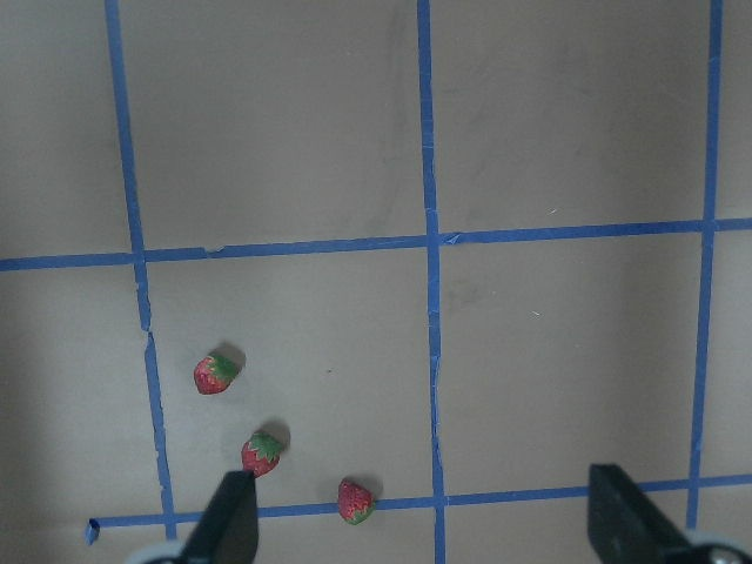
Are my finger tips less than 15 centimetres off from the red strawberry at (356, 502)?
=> no
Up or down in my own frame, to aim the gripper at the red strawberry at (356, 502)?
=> down
